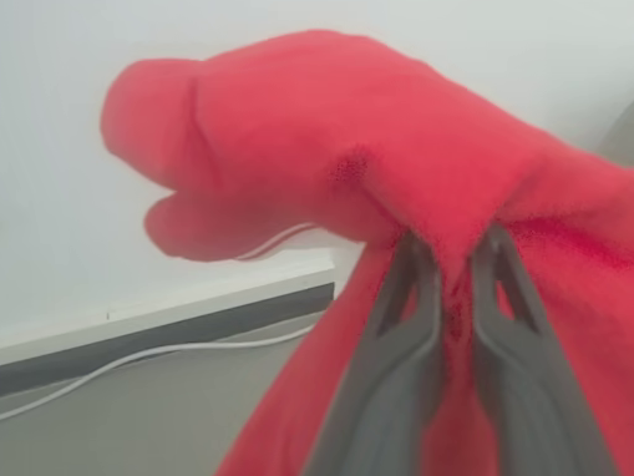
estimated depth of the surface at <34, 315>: 0.739 m
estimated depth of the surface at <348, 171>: 0.104 m
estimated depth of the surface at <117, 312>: 0.761 m
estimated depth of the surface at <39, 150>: 0.615 m
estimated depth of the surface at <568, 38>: 0.662 m
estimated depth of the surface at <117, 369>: 0.772 m
